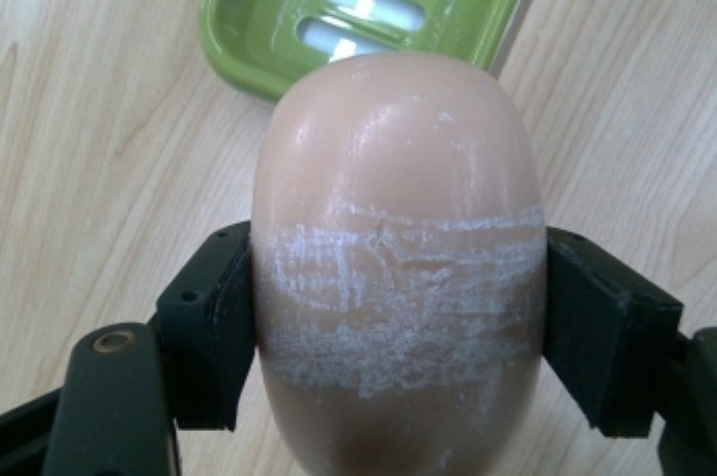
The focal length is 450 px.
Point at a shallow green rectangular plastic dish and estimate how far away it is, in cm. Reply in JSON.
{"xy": [270, 38], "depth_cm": 16.1}
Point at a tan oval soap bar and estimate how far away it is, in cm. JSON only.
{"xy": [398, 234], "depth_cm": 6.7}
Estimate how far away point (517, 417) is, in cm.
7.9
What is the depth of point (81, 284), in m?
0.19
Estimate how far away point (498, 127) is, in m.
0.07
